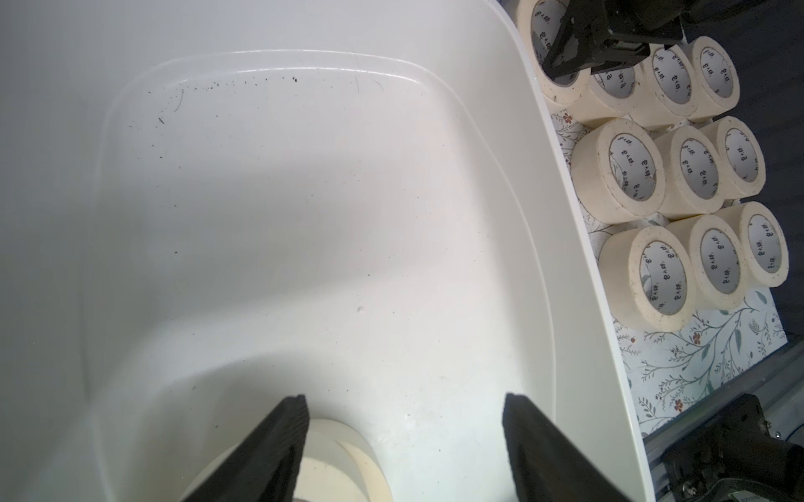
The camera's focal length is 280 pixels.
Relative to the fingertips, is the shallow cream-white plastic storage tub at (291, 213) or the on-edge roll at (643, 264) nearer?
A: the on-edge roll
B: the shallow cream-white plastic storage tub
B

